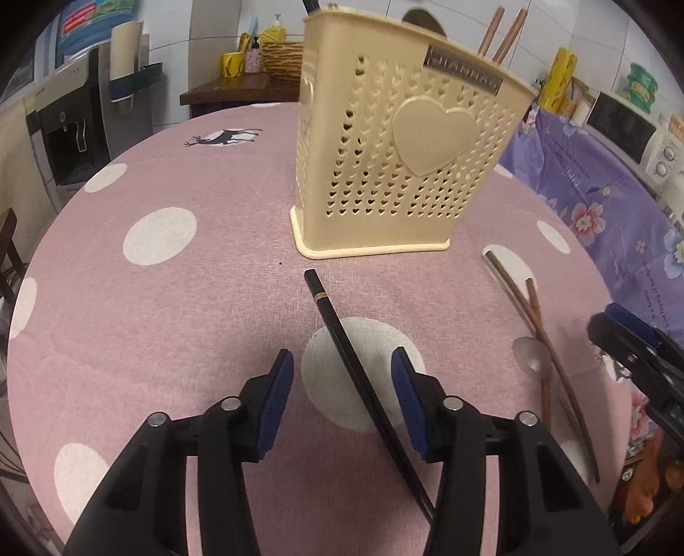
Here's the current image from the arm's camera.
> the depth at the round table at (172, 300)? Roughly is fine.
~14 cm
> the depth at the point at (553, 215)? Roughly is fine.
~35 cm
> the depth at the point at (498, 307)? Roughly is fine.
~18 cm
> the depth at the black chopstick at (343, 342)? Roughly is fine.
~14 cm
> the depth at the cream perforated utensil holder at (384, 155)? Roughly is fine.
~13 cm
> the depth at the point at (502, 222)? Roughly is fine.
~27 cm
